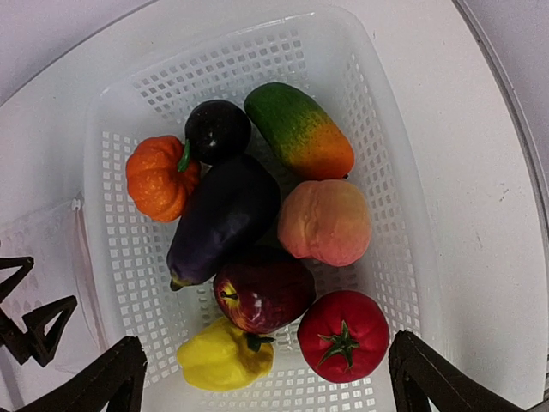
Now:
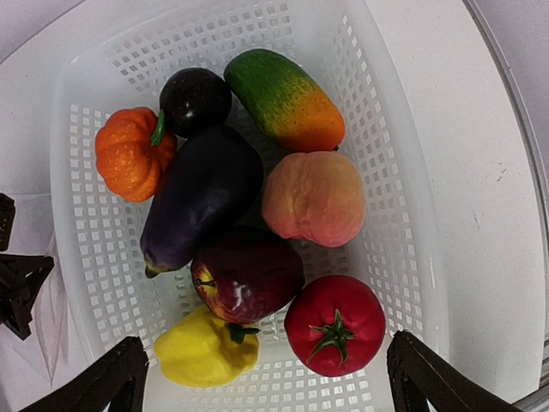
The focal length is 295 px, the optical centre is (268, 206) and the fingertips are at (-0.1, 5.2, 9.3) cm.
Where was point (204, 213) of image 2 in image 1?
[227, 234]
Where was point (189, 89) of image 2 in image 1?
[212, 121]
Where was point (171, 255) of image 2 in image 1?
[195, 271]
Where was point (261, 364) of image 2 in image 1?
[275, 372]
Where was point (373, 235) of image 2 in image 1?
[379, 254]
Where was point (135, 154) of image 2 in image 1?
[164, 179]
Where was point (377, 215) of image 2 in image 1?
[382, 236]
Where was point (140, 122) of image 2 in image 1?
[167, 150]
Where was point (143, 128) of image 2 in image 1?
[171, 156]
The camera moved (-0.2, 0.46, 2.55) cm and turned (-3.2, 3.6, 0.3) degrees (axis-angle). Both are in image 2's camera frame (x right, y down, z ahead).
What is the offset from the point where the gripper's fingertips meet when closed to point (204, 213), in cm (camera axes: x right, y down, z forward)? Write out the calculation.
Same point in image 1: (227, 234)
Lens distortion: small
With the camera's turn undone = (227, 234) rotated by (3.2, -3.6, -0.3) degrees = (208, 218)
Disparity in y = 218 - 213 = 5 px, too small to triangulate
Depth by eye: about 21.1 cm
Right of the camera = (x - centre x) * depth / focal length = (204 - 268) * 21.1 / 295 = -4.6 cm
Down from the camera = (y - centre y) * depth / focal length = (213 - 206) * 21.1 / 295 = 0.5 cm
From the fingertips = (right, down, depth) - fingertips = (-4.6, 0.5, 21.1) - (-0.1, 5.2, 9.3) = (-4.5, -4.7, 11.8) cm
Would closing now pinch that exact spot? no
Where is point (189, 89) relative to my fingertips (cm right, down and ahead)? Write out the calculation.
Same point in image 1: (212, 121)
Lens distortion: too large to triangulate
Depth by eye: about 22.7 cm
Right of the camera: about -6.6 cm
Down from the camera: about -9.7 cm
From the fingertips = (right, down, depth) - fingertips = (-6.6, -9.7, 22.7) - (-0.1, 5.2, 9.3) = (-6.5, -14.9, 13.4) cm
Would closing now pinch that exact spot? no
